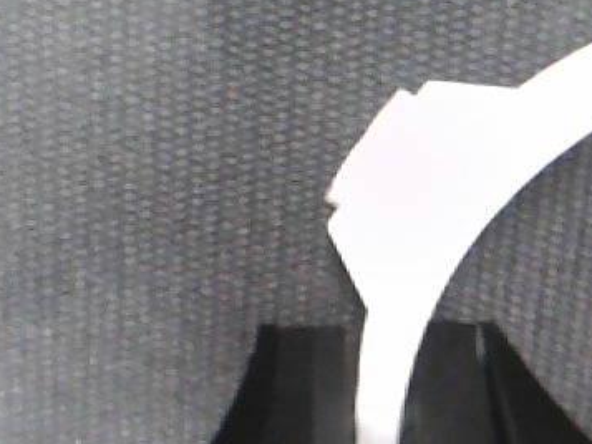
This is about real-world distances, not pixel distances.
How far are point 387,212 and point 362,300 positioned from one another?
0.049 ft

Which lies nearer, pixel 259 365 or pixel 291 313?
pixel 259 365

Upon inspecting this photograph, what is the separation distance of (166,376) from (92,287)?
0.062 feet

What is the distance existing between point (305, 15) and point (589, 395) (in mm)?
73

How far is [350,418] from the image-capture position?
9.4cm

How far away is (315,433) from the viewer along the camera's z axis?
9.0 centimetres

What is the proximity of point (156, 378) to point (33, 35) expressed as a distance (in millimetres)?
58

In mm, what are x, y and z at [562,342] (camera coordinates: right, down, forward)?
(41, 19, 126)

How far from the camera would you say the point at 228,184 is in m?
0.129

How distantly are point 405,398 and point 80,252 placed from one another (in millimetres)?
63

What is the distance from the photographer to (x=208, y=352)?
0.448 ft

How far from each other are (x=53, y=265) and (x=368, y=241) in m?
0.055

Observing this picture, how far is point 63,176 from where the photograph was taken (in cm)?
13.3

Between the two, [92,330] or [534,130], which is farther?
[92,330]

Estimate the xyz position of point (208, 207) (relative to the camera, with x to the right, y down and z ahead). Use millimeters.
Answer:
(-14, -2, 130)

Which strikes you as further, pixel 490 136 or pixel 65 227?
pixel 65 227

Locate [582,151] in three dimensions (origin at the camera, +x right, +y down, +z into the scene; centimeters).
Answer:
(4.2, -1.0, 11.8)

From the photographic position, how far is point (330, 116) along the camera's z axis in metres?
0.123

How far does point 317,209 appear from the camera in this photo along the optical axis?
0.127 metres

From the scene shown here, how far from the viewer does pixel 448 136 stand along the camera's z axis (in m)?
0.104

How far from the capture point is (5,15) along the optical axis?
0.416 ft
